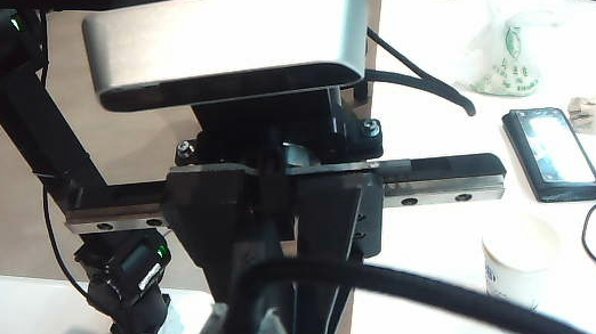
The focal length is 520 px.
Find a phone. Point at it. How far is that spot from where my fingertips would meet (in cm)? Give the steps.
Where the fingertips would meet: at (240, 322), depth ≈ 9.6 cm
Phone: at (554, 161), depth ≈ 70.0 cm
Forward = object depth − fingertip depth = 70.0 − 9.6 = 60.4 cm
Right of the fingertips ≈ 36.5 cm
Down from the fingertips ≈ 1.8 cm
Total distance = √(forward² + right² + down²) = √(60.4² + 36.5² + 1.8²) = 70.6 cm
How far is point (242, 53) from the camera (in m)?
0.13
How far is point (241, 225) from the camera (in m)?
0.18
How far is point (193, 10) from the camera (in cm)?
13.0
